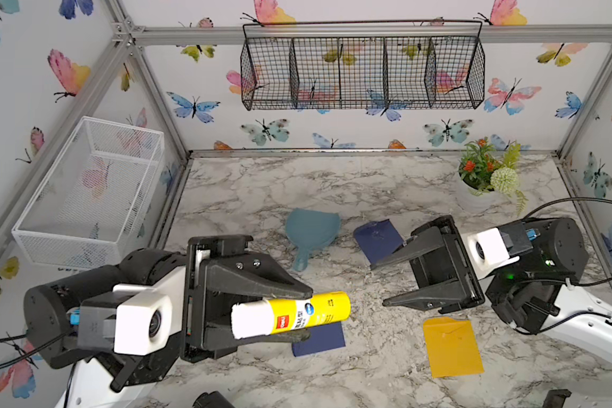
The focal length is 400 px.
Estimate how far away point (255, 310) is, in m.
0.358
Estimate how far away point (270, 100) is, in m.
0.994
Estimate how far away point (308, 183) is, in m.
1.170
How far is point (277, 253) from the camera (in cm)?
101.9
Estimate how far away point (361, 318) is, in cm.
90.7
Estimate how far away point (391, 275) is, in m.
0.980
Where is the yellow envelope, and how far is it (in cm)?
(453, 350), 86.6 cm
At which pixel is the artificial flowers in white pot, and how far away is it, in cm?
(483, 169), 99.1 cm
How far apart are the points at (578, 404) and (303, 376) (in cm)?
50.3
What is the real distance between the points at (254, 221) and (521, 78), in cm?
81.7
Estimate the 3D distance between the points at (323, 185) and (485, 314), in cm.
54.8
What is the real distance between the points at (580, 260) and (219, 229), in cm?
87.0
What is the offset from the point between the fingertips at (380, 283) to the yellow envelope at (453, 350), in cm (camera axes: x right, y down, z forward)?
18.8, 24.9, 46.3
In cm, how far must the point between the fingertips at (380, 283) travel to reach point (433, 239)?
7.3
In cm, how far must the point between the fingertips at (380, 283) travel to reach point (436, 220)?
10.0
